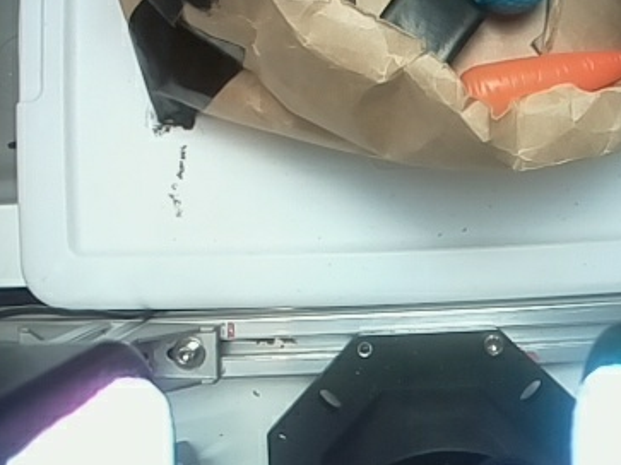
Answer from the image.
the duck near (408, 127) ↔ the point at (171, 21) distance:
no duck in view
camera depth of the white lid near (418, 219):
10.9 inches
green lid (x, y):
not in frame
